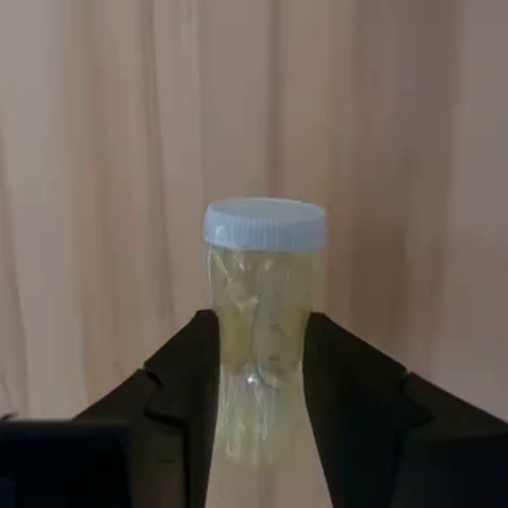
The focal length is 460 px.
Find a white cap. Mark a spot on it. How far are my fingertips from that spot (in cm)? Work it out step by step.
Where the fingertips would meet: at (268, 338), depth ~ 11.0 cm
White cap: at (249, 223), depth ~ 10.9 cm
Ahead = object depth - fingertip depth = 10.9 - 11.0 = -0.1 cm
Right of the fingertips ~ -0.5 cm
Down from the fingertips ~ -2.7 cm
Distance = sqrt(ahead**2 + right**2 + down**2) = sqrt((-0.1)**2 + (-0.5)**2 + (-2.7)**2) = 2.7 cm
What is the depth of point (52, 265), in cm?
14.7
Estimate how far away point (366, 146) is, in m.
0.126
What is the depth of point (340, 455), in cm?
7.9
